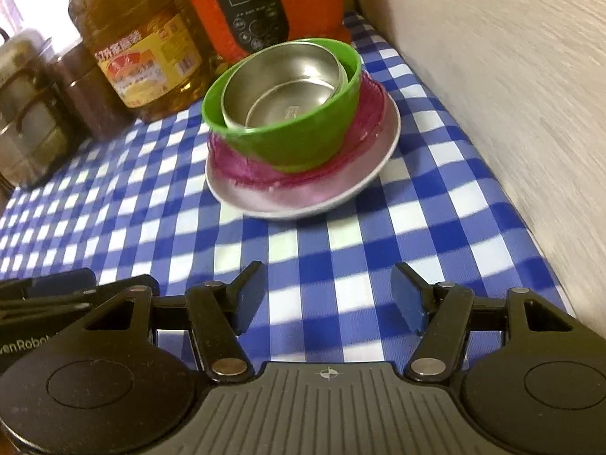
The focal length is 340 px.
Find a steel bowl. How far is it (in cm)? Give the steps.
Pixel: (289, 79)
Endpoints: (221, 106), (339, 61)
Size in the image = sqrt((339 - 221)^2 + (106 - 61)^2) = 126 px
Physical size ≈ 11.6 cm
Distance from the camera = focal length * physical size / size in the image = 340 * 11.6 / 126 = 31.3 cm
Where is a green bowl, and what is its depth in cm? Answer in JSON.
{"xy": [297, 145], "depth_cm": 27.3}
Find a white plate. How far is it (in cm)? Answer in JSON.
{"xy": [312, 198], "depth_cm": 27.6}
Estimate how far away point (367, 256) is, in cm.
26.9
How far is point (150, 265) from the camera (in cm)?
31.7
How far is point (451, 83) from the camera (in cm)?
33.2
